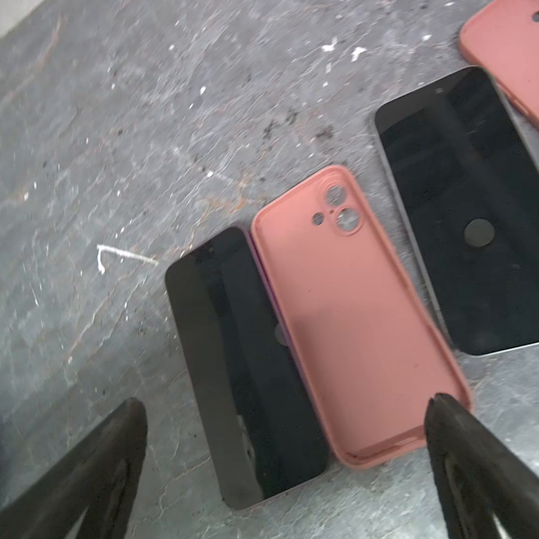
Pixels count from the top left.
the phone case at [373, 355] grip opening - 3.1 inches
the phone case at [373, 355] depth (from camera) - 7.2 inches
